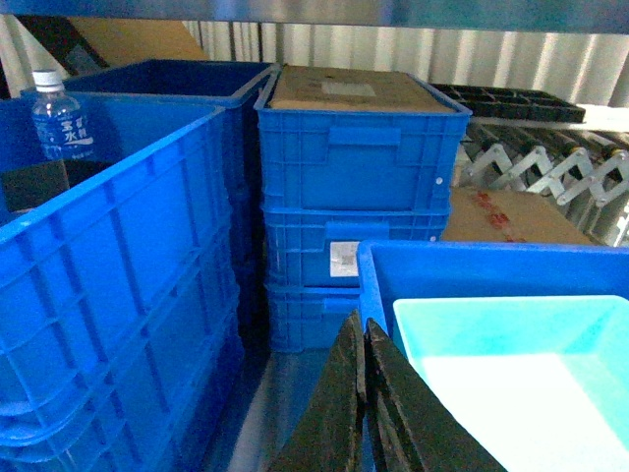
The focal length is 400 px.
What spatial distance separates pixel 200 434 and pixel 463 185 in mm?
889

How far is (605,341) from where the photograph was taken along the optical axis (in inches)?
21.69

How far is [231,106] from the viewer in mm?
600

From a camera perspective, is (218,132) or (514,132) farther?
(514,132)

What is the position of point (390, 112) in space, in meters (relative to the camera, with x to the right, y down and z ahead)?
(0.097, -0.190, 0.570)

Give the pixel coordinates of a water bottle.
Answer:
(62, 118)

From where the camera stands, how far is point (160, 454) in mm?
459

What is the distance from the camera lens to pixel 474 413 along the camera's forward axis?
497 millimetres

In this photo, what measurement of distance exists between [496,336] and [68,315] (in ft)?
1.665

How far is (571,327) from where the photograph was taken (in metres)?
0.555

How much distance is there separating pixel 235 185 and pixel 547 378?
1.808 ft

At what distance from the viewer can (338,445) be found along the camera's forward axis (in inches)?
2.55

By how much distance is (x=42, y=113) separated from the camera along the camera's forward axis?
1.701ft

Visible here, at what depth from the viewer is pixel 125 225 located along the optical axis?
1.197 ft

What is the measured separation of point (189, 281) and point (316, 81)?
1.560 feet

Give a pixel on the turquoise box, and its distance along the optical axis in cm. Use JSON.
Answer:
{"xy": [521, 365], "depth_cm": 55.8}

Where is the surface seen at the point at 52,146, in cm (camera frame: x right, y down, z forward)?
(-36.1, -13.3, 53.3)

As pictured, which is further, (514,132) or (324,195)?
(514,132)

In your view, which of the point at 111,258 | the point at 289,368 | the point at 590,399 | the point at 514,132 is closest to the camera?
the point at 111,258

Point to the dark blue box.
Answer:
[462,266]
